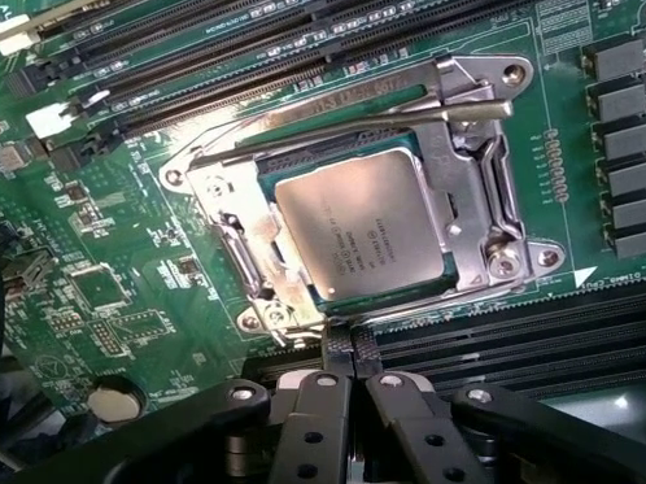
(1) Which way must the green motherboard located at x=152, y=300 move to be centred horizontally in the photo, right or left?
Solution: Right.
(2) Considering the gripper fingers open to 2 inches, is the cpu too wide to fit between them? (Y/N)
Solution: N.
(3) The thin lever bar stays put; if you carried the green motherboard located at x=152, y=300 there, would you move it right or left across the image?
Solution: Right.
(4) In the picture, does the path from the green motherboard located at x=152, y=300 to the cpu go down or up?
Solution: Up.
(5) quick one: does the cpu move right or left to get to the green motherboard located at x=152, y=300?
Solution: Left.
